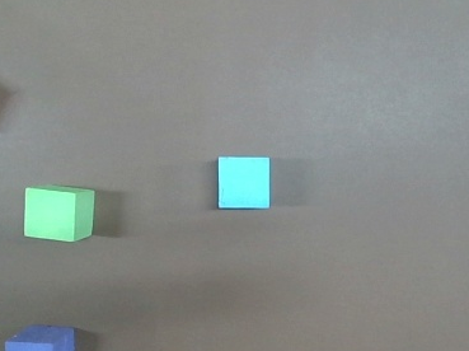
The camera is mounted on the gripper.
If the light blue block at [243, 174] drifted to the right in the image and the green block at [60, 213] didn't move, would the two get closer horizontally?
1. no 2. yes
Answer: 1
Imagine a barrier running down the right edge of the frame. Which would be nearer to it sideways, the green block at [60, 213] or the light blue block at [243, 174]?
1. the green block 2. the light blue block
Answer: 2
